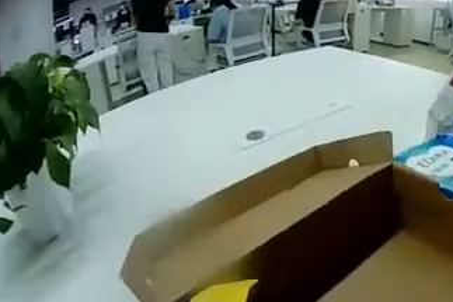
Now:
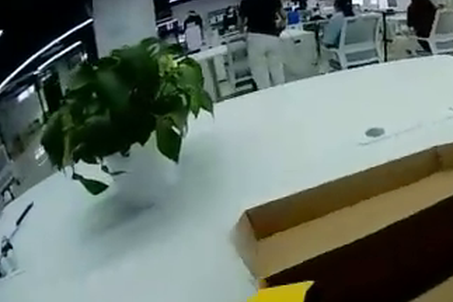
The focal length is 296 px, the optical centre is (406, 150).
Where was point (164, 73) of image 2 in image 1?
[53, 89]
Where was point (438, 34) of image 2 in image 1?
[322, 24]
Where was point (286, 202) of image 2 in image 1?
[172, 222]
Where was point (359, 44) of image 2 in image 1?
[246, 37]
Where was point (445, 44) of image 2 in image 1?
[329, 33]
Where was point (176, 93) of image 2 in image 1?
[64, 110]
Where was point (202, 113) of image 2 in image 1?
[89, 129]
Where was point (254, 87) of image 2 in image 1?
[144, 90]
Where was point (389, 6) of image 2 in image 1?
out of view
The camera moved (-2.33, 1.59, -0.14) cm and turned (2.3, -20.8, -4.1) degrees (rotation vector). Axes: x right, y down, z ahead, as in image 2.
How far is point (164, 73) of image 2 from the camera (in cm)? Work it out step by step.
In image 1: (53, 89)
Lens distortion: too large to triangulate
Estimated depth ≈ 37.7 cm
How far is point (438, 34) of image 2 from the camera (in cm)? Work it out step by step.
In image 1: (322, 24)
Lens distortion: too large to triangulate
Estimated depth ≈ 292.9 cm
